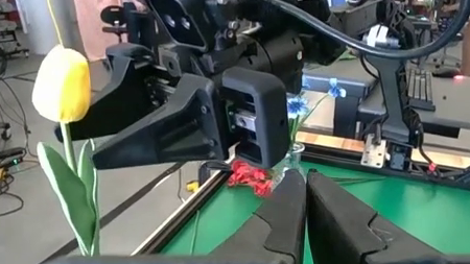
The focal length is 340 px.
1. Tell me if the tool tip is pointed at the blue flower at pixel (x=297, y=102) with no more than 4 cm of miss.
no
2. What's the remaining forward stroke to the blue flower at pixel (x=297, y=102), in centimetres? Number only.
36.8
